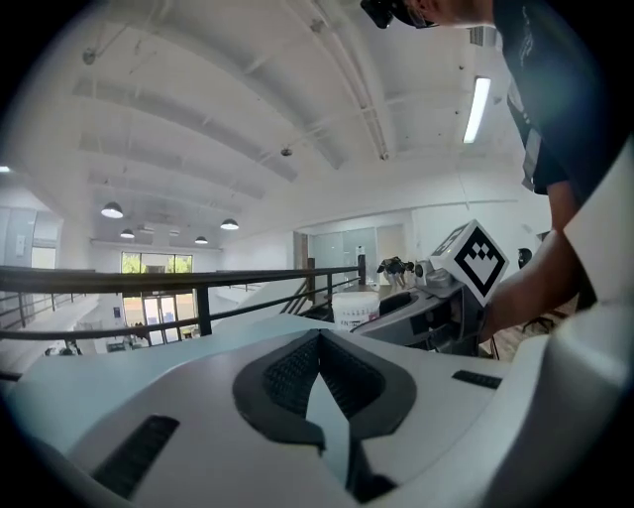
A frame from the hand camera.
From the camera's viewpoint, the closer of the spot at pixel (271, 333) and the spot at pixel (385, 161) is the spot at pixel (271, 333).
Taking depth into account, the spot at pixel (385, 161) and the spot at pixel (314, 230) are 3.41 m apart.
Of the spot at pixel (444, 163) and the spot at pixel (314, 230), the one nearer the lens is the spot at pixel (444, 163).
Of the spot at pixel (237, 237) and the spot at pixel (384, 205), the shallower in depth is the spot at pixel (384, 205).
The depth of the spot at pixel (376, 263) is 4.84 m.
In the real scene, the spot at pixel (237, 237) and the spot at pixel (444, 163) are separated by 7.14 m, point to point.
